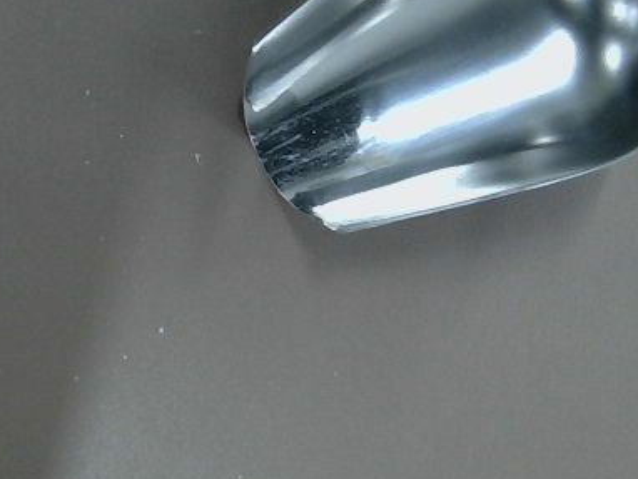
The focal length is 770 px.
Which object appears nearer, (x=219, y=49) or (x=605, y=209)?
(x=219, y=49)

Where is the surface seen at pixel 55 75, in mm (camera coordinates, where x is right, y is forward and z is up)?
(-90, 259, 56)

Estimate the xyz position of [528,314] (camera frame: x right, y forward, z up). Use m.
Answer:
(0.075, 0.287, -0.027)

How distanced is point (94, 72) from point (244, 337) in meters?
0.11

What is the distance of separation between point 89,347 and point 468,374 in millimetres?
137

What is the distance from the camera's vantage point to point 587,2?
10.04 inches

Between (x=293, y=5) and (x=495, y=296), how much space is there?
0.411ft

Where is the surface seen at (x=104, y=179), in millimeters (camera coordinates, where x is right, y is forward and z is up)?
(-75, 264, 21)

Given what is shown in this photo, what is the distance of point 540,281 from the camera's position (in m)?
0.29

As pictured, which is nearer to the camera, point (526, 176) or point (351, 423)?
point (526, 176)

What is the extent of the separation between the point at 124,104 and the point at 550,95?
0.463 ft

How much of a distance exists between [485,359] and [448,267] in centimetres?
3.6

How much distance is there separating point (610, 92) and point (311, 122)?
9.5 cm

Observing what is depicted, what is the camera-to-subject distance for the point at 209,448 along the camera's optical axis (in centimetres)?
27.5

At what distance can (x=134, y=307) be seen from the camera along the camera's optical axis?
268 mm

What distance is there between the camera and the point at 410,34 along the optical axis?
0.833ft

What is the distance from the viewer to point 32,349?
26.5cm

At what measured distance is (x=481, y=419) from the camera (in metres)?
0.29

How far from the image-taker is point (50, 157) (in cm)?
26.1

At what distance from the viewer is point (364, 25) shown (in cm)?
25.2
